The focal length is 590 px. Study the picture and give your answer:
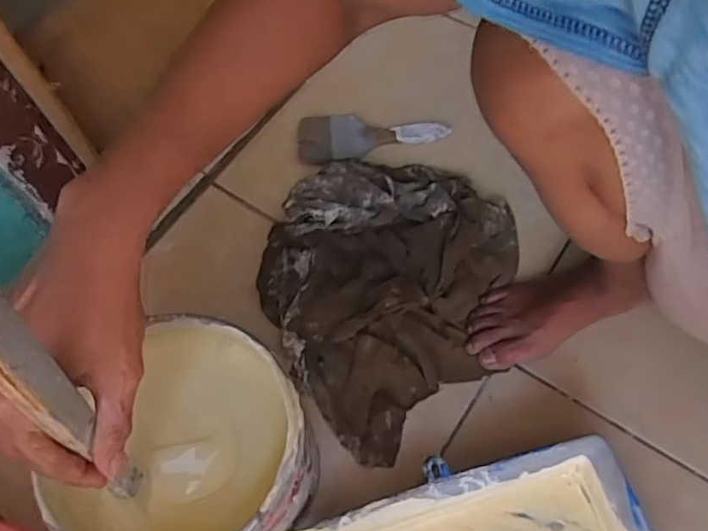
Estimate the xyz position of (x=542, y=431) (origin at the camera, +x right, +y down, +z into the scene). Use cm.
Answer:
(18.3, 16.1, 57.4)

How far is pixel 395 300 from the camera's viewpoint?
593 millimetres

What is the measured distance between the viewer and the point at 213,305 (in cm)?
62.3

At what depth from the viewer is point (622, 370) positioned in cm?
59.3

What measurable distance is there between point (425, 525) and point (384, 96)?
515mm

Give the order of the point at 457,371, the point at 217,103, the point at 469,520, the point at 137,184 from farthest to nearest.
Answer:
the point at 457,371 → the point at 469,520 → the point at 217,103 → the point at 137,184

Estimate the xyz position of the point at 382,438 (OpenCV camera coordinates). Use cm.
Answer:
(2.7, 16.5, 56.6)

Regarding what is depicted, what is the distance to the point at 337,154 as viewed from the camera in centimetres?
72.2

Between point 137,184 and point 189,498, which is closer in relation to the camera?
point 137,184

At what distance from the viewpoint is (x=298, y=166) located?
2.357 ft

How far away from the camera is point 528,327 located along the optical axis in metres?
0.584

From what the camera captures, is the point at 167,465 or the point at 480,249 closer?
the point at 167,465

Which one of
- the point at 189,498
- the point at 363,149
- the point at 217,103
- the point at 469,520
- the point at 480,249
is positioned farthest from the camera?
the point at 363,149

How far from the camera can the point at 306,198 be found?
2.065 feet

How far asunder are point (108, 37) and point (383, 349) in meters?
0.410

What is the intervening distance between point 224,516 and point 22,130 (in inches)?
13.52

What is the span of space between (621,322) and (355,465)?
30.4cm

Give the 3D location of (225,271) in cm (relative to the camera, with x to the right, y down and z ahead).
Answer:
(-14.4, 0.7, 66.6)

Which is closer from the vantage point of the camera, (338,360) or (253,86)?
(253,86)

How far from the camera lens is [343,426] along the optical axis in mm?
578

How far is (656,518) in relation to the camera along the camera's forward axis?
0.540m

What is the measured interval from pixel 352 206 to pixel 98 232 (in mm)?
397

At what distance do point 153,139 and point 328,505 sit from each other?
0.396 meters
